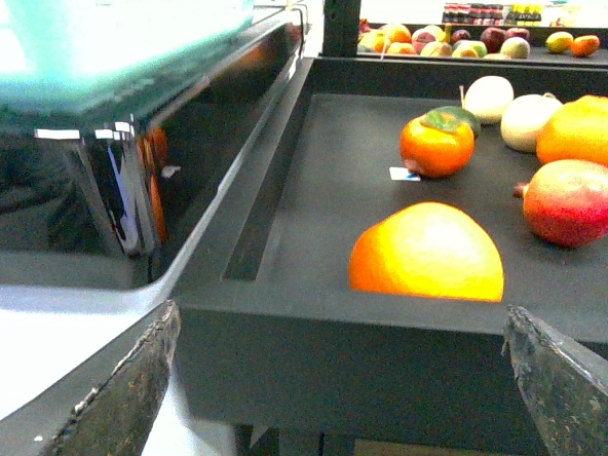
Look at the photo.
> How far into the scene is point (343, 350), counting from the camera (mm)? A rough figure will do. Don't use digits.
One hundred seventy-six millimetres
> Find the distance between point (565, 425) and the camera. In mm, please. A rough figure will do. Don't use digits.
Seventy-nine millimetres
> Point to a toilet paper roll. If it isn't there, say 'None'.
None
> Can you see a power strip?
No
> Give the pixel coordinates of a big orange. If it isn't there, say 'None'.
(427, 253)
